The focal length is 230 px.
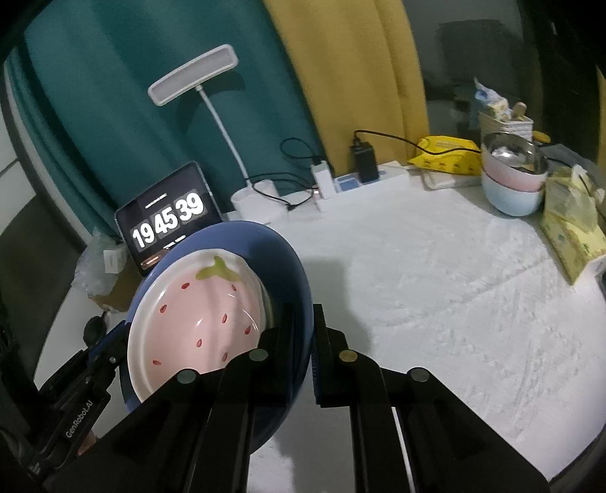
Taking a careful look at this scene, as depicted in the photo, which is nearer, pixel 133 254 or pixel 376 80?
pixel 376 80

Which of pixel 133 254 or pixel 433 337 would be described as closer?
pixel 433 337

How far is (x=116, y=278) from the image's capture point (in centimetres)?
39.7

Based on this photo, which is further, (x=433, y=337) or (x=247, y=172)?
(x=247, y=172)

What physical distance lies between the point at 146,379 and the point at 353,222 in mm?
357

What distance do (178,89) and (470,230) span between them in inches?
19.79

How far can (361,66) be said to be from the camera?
29.0cm

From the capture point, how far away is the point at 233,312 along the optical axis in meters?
0.167

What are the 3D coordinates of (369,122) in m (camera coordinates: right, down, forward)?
(0.128, -0.230, 0.372)

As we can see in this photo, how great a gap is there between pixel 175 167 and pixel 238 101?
0.739 ft

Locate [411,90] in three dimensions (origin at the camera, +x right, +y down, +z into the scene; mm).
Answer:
(199, -281, 314)

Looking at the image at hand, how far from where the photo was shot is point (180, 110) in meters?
0.357

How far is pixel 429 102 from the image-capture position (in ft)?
1.623

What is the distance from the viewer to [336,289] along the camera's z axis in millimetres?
300

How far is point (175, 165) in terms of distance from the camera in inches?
18.35

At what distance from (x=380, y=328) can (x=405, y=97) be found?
38.6cm

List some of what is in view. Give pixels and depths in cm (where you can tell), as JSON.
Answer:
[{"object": "yellow tissue pack", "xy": [572, 228]}, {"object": "white tablecloth", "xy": [436, 273], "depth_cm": 25.8}, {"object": "power strip", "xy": [364, 182], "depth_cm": 41.0}]

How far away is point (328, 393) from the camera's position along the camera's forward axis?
0.066 metres
